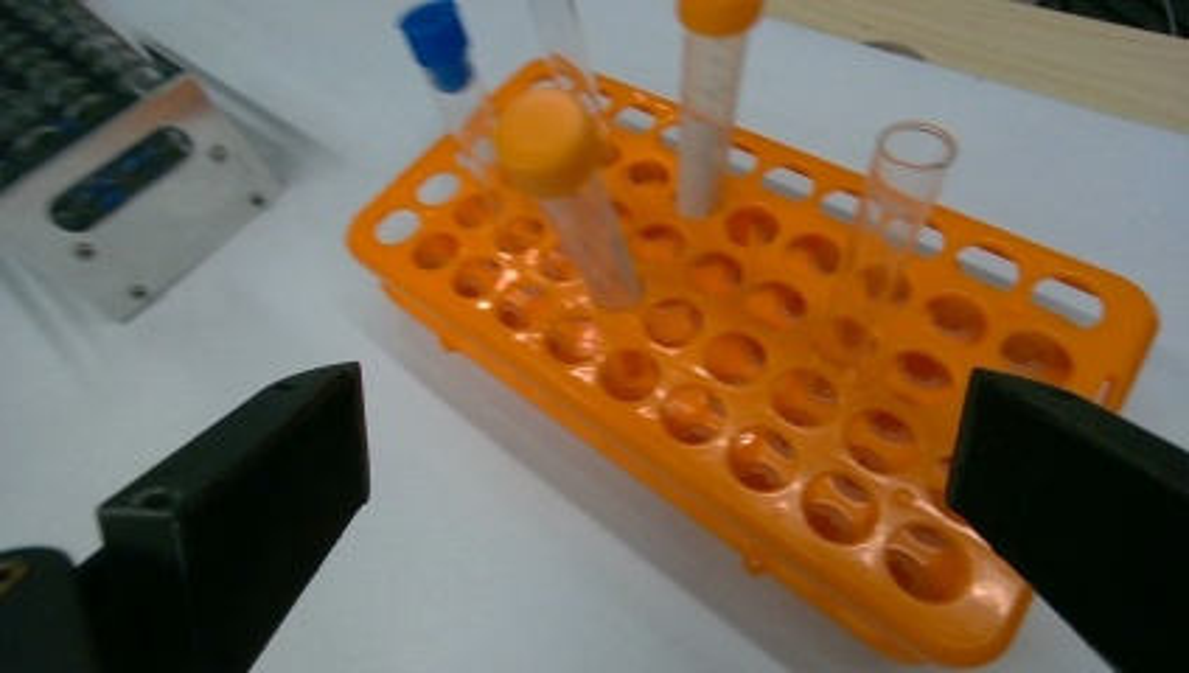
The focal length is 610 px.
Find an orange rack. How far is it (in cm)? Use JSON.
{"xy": [682, 382], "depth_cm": 17.8}
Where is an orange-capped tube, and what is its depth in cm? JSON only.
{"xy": [548, 133], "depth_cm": 12.1}
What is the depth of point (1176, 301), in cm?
21.4
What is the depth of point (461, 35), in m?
0.160
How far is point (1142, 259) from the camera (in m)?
0.225
